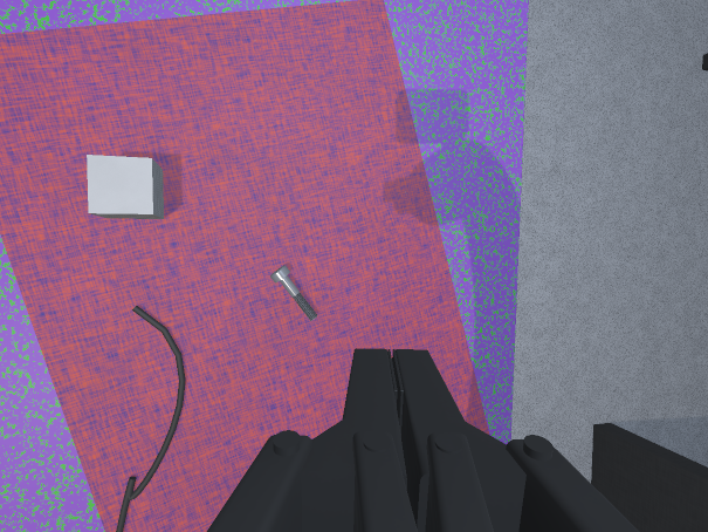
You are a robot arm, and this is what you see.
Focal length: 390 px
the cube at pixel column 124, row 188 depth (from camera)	32 cm.
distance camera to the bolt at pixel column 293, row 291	40 cm.
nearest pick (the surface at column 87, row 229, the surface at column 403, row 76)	The surface at column 87, row 229.
